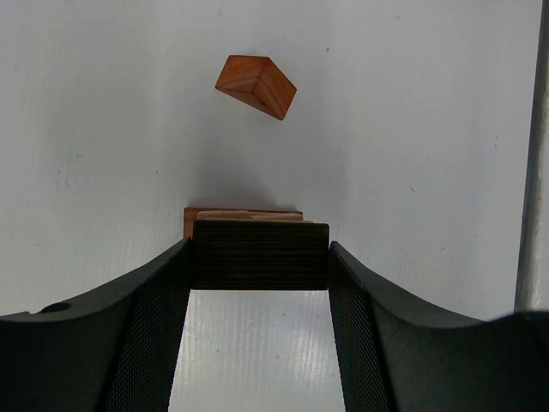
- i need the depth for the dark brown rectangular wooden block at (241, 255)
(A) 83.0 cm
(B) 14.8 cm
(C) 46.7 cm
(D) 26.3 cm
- (B)
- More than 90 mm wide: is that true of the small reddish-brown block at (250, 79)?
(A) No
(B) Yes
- (A)
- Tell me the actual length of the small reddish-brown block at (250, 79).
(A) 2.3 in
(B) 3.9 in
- (A)
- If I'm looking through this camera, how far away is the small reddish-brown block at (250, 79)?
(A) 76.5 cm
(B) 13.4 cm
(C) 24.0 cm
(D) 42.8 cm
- (C)
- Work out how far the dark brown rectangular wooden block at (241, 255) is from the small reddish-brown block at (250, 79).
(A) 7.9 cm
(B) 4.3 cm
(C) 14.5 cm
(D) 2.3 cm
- (C)
